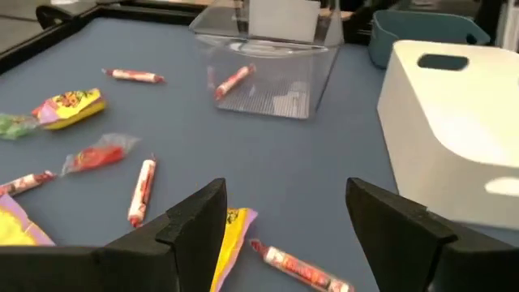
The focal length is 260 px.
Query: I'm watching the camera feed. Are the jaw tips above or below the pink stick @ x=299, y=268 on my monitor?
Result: In the shot, the jaw tips are above the pink stick @ x=299, y=268.
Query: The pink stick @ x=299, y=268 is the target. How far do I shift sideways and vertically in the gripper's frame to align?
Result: The sideways and vertical offset from the gripper's axis to the pink stick @ x=299, y=268 is 2 centimetres to the right and 9 centimetres down.
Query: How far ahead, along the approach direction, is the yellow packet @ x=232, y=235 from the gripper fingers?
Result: 7 centimetres or so.
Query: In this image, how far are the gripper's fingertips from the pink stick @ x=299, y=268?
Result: Looks like 11 centimetres.
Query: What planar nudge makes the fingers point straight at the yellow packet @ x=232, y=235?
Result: Approximately 3 centimetres to the left and 7 centimetres down.
